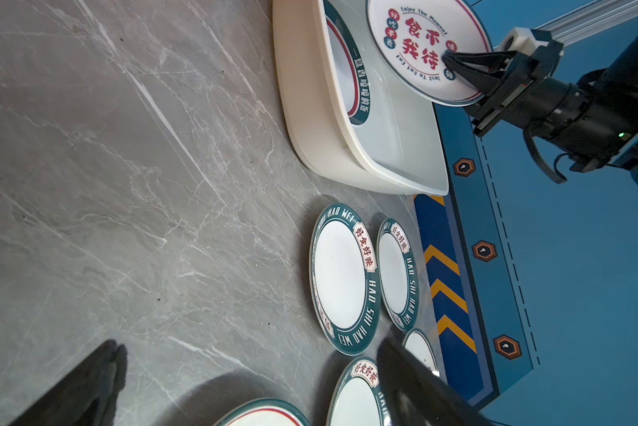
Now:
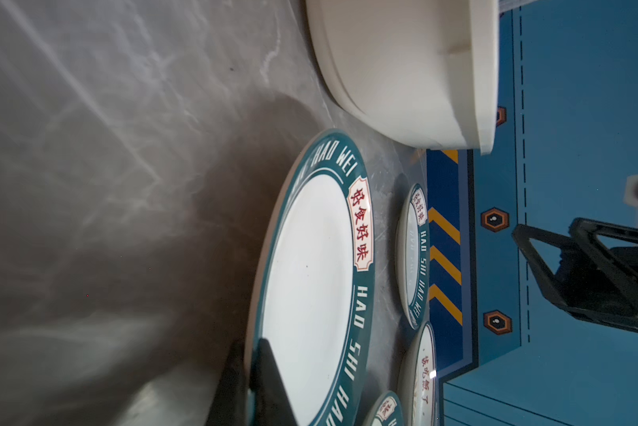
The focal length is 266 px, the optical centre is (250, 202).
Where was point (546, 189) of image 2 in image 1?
[520, 221]
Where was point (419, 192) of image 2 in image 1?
[397, 226]
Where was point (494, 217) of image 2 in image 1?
[483, 249]
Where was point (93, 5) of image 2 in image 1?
[207, 150]
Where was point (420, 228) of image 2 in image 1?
[405, 255]
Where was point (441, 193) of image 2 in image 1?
[435, 232]
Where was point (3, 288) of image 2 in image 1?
[188, 231]
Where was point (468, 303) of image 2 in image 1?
[477, 330]
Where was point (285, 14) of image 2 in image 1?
[276, 133]
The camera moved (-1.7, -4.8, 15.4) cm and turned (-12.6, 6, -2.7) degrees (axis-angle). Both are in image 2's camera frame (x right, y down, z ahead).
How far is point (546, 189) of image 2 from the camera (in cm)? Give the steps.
Same point in image 1: (520, 221)
Lens distortion: small
Corrected for the turn = (520, 221) rotated by (12.6, -6, 2.7) degrees = (470, 174)
Shift in x = 470 − 546 = -76 px
Pixels from centre = 470 − 250 = 220 px
Depth = (focal length × move right − pixels from centre × move ahead) / shift = (266 × (-1.7) − 220 × 15.4) / (-76) = (-452.2 − 3388) / (-76) = -3840.2 / (-76) = 50.5 cm
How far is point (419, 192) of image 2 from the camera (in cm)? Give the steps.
Same point in image 1: (397, 226)
Lens distortion: small
Corrected for the turn = (397, 226) rotated by (12.6, -6, 2.7) degrees = (363, 173)
Shift in x = 363 − 419 = -56 px
Pixels from centre = 363 − 250 = 113 px
Depth = (focal length × move right − pixels from centre × move ahead) / shift = (266 × (-1.7) − 113 × 15.4) / (-56) = (-452.2 − 1740.2) / (-56) = -2192.4 / (-56) = 39.1 cm
